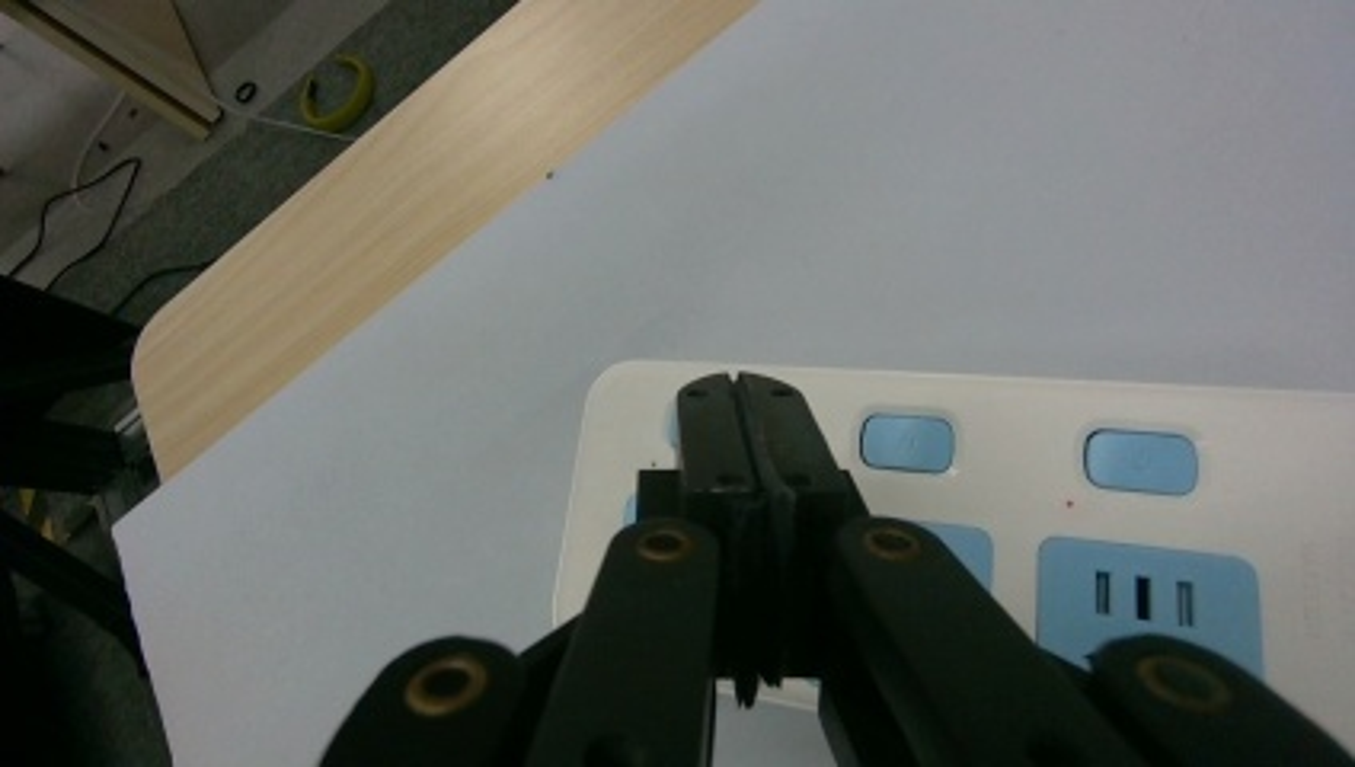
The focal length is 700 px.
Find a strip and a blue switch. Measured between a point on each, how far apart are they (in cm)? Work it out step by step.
Strip: pixel (1276, 445), depth ≈ 12.3 cm
Blue switch: pixel (909, 442), depth ≈ 14.2 cm
Difference in the image plane ≈ 6.0 cm
Depth difference = 14.2 − 12.3 = 1.9 cm
Distance = √(difference in the image plane² + depth difference²) = √(6.0² + 1.9²) = 6.3 cm
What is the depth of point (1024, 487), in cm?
13.4
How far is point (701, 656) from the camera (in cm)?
5.6
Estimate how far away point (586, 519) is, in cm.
16.0
